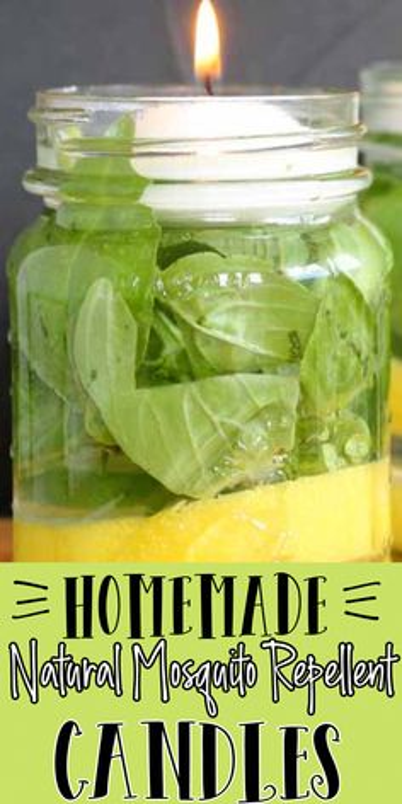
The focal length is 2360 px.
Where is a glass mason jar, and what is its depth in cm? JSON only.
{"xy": [200, 333], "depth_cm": 55.8}
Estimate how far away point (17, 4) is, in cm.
74.1
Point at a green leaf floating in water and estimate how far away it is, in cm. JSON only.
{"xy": [183, 413], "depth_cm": 55.7}
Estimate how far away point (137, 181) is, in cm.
56.9
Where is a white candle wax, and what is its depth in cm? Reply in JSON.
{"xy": [230, 155], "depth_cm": 56.8}
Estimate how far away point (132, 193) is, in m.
0.570
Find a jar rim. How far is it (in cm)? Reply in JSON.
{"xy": [203, 140], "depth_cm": 56.5}
